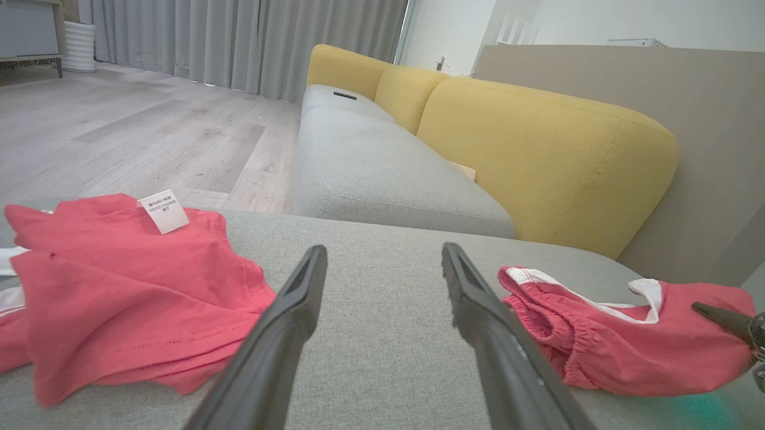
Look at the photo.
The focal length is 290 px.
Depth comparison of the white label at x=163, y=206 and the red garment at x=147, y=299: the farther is the white label.
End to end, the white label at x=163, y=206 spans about 0.03 metres.
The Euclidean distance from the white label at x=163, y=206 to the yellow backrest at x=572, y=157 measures 0.83 metres.
